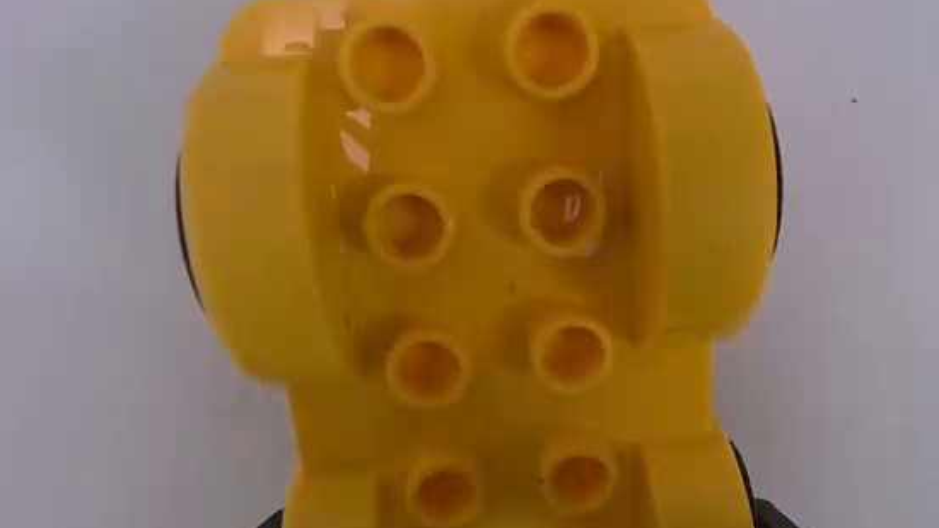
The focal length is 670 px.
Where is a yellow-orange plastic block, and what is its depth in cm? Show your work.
Location: (478, 204)
Edges: (244, 367), (740, 324)
Span in the image = sqrt((740 - 244)^2 + (367 - 324)^2) = 498 px
Physical span: about 5.1 cm
Depth = focal length * physical span / span in the image = 670 * 5.1 / 498 = 6.9 cm
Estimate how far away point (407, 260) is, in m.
0.07
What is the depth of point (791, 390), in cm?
10.8
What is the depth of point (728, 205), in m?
0.06
